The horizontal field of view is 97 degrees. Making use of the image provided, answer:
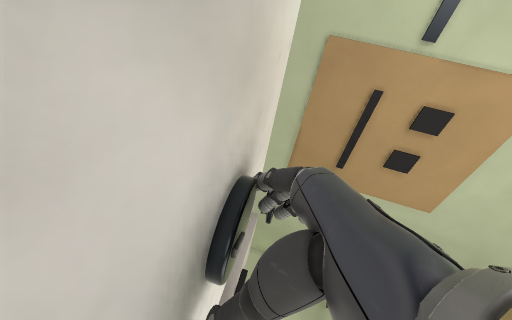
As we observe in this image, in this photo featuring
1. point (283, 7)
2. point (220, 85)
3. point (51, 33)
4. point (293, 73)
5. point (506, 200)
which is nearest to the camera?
point (51, 33)

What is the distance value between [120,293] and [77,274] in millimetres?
22

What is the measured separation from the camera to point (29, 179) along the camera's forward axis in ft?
0.098

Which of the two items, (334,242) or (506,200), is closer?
(334,242)

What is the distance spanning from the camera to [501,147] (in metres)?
1.054

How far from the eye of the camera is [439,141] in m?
1.102

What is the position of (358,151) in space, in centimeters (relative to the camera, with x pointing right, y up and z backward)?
(56.7, 4.7, -125.1)

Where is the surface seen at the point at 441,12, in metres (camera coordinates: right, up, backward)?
(0.678, 0.539, -0.827)

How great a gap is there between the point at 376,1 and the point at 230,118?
1.062 metres

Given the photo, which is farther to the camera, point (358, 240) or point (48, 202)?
point (358, 240)

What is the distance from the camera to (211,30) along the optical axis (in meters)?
0.068

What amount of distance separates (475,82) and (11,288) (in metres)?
1.333

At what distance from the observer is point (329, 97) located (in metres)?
1.117

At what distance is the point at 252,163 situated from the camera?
25.1 centimetres

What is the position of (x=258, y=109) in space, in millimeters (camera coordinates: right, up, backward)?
(2, 42, -188)

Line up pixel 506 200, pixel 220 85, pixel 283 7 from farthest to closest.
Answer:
pixel 506 200 → pixel 283 7 → pixel 220 85

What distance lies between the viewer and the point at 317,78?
1079 millimetres

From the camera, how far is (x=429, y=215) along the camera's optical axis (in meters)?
1.393

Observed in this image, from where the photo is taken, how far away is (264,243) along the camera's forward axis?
2.069m

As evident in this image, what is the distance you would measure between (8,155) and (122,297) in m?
0.052

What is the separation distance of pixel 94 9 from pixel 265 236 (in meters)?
2.089

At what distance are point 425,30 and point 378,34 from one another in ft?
0.538

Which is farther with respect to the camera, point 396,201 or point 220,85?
point 396,201
